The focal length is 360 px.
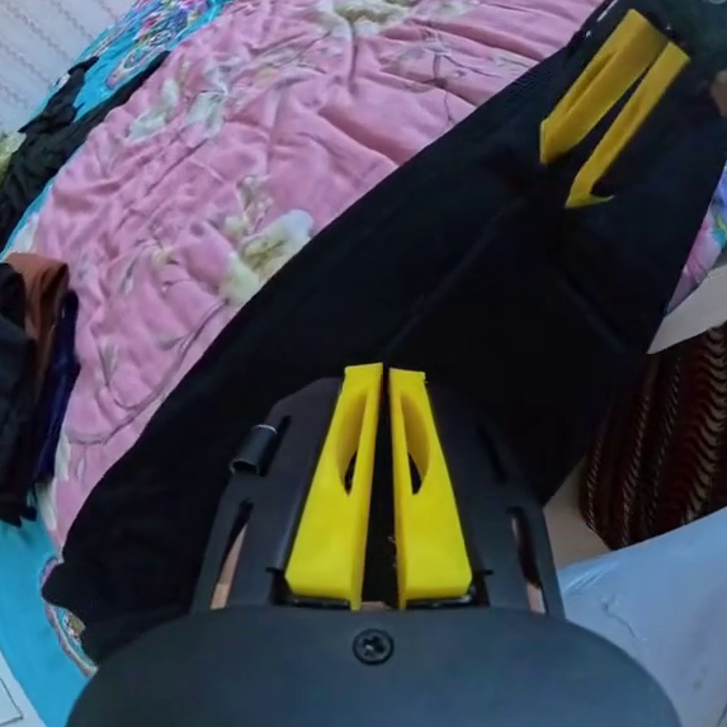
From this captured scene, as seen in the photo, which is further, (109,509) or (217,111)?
(217,111)

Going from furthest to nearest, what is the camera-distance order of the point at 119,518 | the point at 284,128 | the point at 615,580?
the point at 284,128
the point at 119,518
the point at 615,580

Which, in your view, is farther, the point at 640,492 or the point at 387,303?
the point at 640,492

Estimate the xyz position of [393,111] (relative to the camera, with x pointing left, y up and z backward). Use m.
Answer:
(-0.033, 0.308, -0.372)

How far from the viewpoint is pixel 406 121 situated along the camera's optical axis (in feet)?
1.190

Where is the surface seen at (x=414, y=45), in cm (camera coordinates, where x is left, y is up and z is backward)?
(-6.6, 46.9, -39.8)

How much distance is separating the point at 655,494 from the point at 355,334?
1.830 ft

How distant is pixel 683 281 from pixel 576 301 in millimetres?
194

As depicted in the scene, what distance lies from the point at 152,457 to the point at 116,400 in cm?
13.1

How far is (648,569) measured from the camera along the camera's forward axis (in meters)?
0.230

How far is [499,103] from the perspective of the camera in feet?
1.078

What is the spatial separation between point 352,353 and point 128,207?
48.1cm

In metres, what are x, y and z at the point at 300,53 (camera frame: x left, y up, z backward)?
(0.119, 0.534, -0.477)

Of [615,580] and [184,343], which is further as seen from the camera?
[184,343]

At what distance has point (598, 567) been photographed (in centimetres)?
27.3

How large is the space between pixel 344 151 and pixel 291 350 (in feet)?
0.793

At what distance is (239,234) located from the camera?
38.8 centimetres

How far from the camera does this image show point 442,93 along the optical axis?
363mm

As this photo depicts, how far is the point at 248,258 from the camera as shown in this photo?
0.375 m

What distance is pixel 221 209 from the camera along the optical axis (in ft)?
1.346

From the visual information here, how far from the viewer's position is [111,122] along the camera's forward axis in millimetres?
634

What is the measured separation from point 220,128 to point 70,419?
50.3 cm

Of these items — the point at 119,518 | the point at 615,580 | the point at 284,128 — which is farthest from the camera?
the point at 284,128
